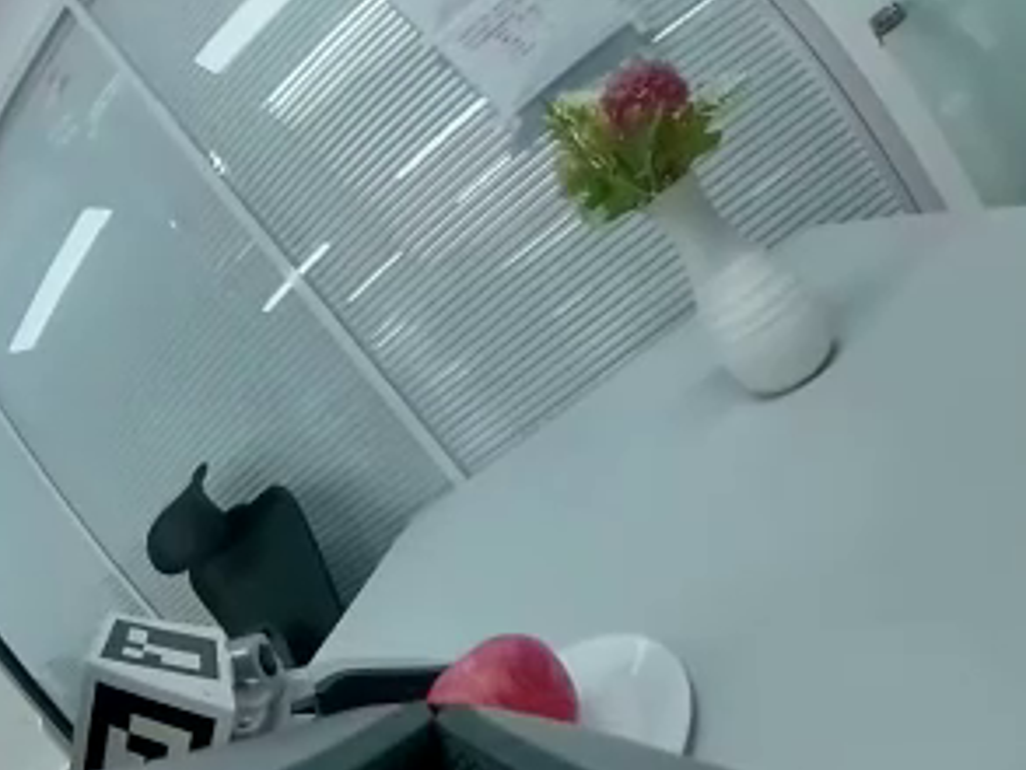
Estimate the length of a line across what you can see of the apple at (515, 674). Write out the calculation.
Actual span ≈ 5.9 cm
Edges: (449, 666), (570, 682)
Span in the image = √((570 − 449)² + (682 − 666)²) = 122 px
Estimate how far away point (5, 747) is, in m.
1.048
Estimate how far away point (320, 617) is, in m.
1.125
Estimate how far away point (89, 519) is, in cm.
150.2
